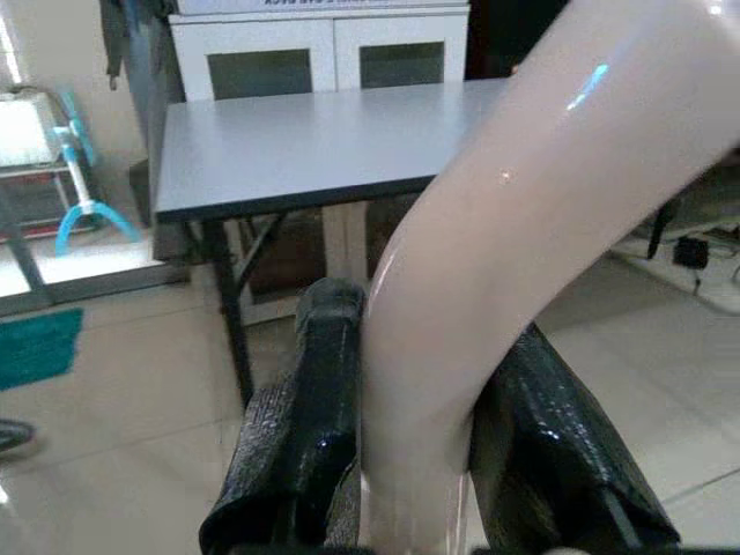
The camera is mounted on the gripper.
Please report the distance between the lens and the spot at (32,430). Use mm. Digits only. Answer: 971
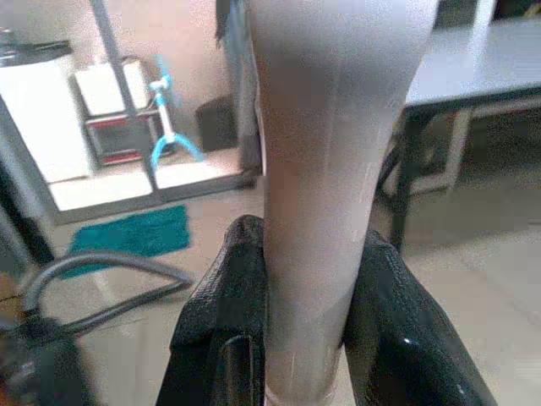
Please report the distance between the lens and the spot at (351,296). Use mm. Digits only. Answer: 74
